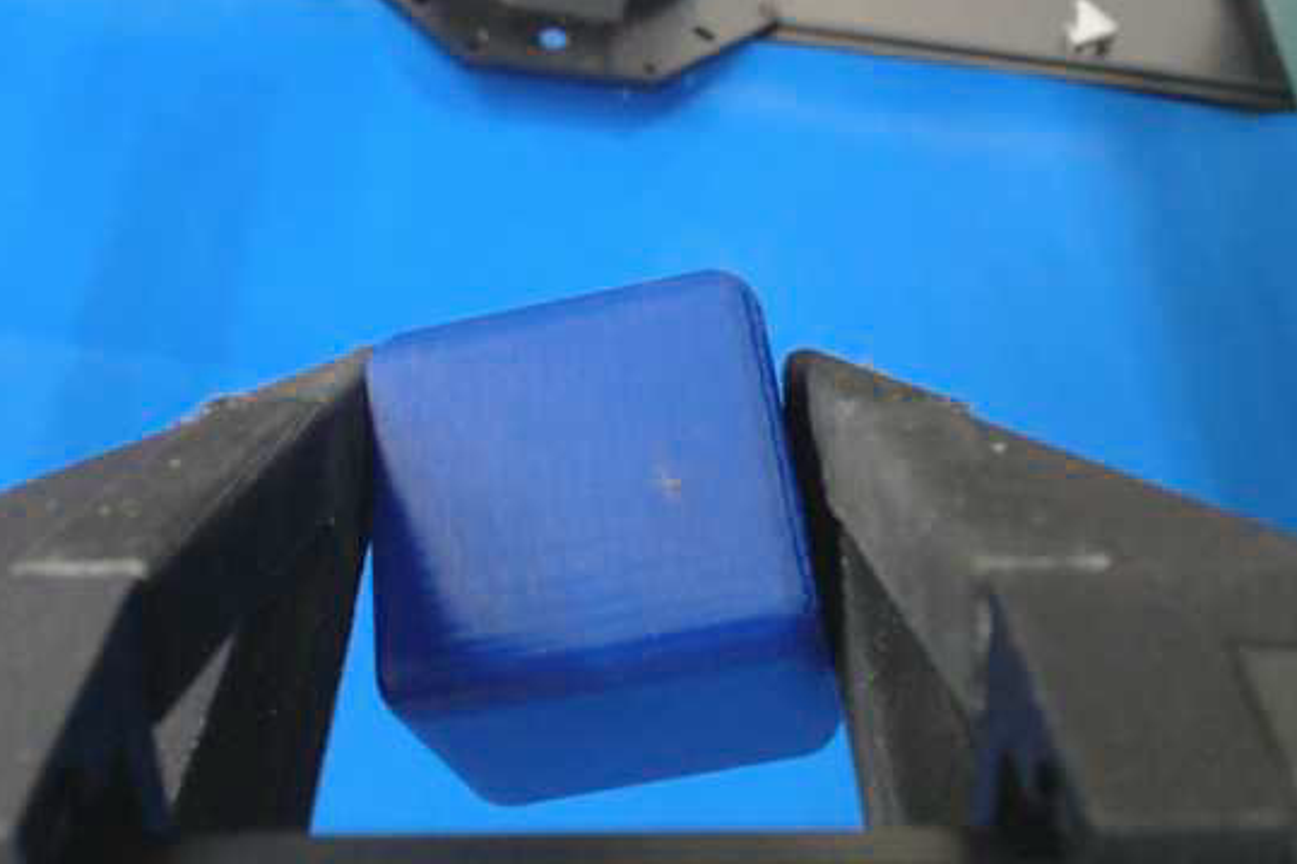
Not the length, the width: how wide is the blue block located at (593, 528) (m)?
0.036
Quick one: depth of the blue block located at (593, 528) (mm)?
130
